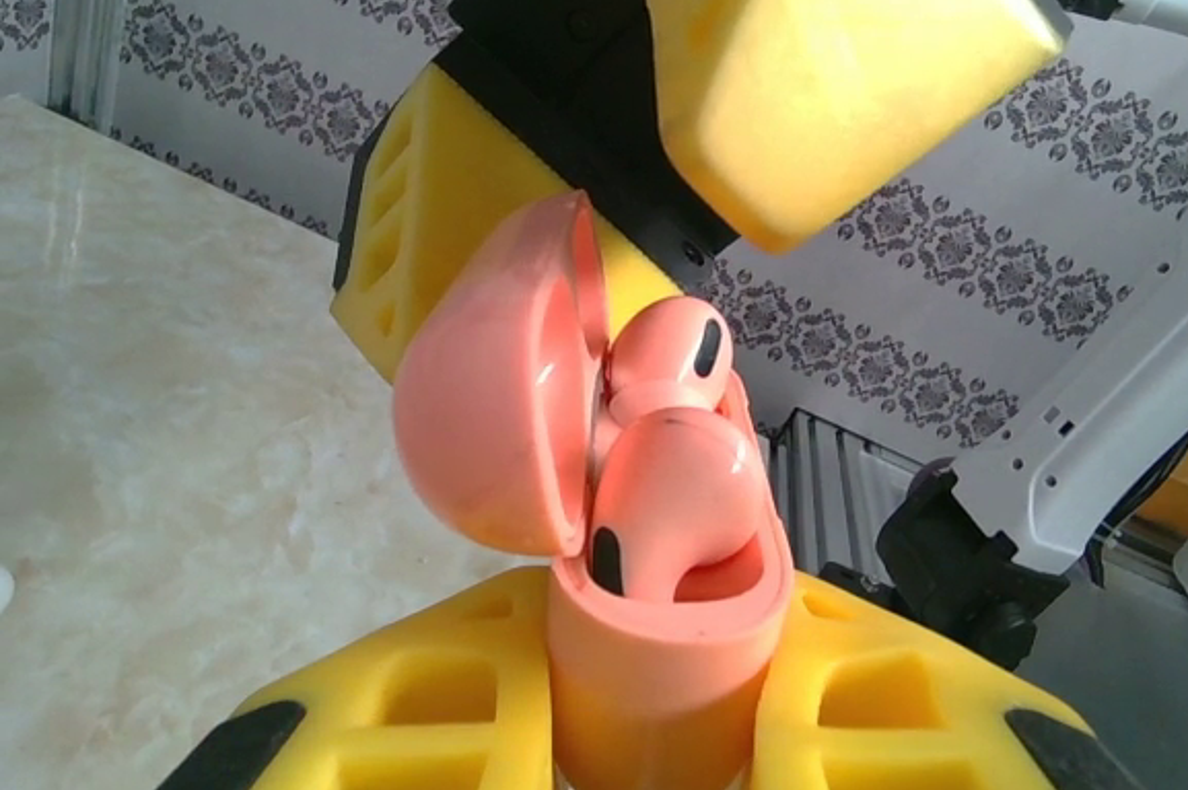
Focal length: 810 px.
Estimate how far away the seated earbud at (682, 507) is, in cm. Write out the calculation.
Real size ≈ 1.4 cm
Edge pixels: (600, 487), (756, 526)
Apparent size = √((756 − 600)² + (526 − 487)²) = 161 px
Depth = focal length × real size ÷ apparent size = 810 × 1.4 ÷ 161 = 7.0 cm
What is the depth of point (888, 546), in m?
0.456
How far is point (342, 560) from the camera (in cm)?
42.2
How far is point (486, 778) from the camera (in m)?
0.056
